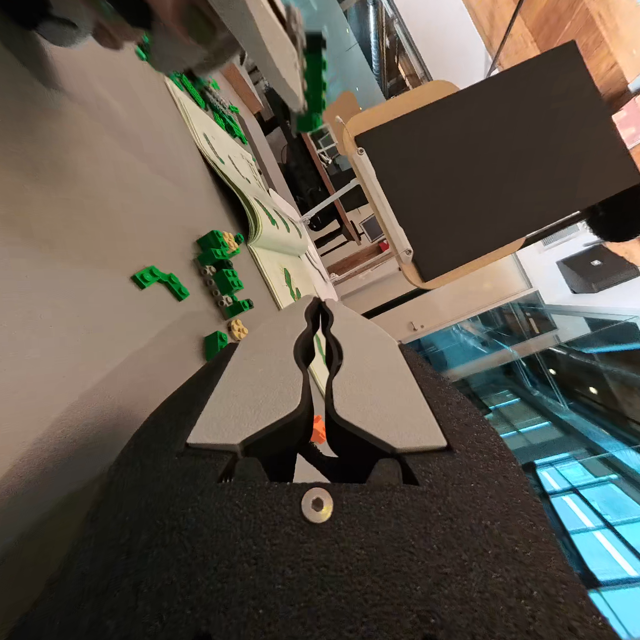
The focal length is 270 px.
Input: Depth of the point at (368, 298) from the viewer (cm)? No need to be exact.
Output: 397 centimeters.
Input: Quick one: depth of the point at (321, 302) (cm)? No need to be exact.
Output: 12 centimeters.
Input: Find the depth of the point at (43, 16). Give it in cm. No need to be exact.
Output: 13 centimeters.
Input: Give me the depth of the point at (479, 415). Give it in cm. No need to be exact.
Output: 7 centimeters.
